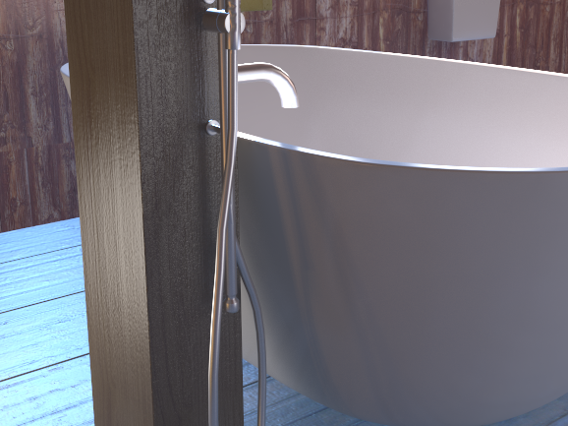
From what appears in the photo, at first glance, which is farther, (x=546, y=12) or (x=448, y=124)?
(x=546, y=12)

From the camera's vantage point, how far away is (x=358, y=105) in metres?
2.93

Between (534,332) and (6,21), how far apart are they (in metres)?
2.19

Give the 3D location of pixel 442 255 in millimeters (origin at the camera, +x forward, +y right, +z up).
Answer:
(1498, 274, -73)

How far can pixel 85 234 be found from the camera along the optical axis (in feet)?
5.50

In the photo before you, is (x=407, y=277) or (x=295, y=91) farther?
(x=295, y=91)

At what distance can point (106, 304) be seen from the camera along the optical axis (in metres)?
1.66

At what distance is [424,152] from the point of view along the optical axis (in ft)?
9.03

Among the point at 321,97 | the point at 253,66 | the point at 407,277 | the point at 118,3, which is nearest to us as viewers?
the point at 118,3

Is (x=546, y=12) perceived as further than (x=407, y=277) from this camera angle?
Yes

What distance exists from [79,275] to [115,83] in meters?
1.42

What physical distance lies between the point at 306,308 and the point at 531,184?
545mm

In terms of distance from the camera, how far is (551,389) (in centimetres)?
180

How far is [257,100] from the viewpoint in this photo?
3.09 m

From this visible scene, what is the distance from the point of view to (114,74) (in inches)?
57.2

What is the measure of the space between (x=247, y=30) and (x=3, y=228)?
125cm

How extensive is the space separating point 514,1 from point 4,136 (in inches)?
109

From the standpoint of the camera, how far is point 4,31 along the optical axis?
3027 millimetres

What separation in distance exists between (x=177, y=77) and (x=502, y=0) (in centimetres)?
345

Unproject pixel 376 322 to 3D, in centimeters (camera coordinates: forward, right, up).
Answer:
(163, 17, -20)

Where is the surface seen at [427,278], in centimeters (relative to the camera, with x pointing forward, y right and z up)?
(154, 25, -12)

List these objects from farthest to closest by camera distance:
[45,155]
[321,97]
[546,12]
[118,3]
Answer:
[546,12], [45,155], [321,97], [118,3]

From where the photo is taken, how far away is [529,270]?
1502mm
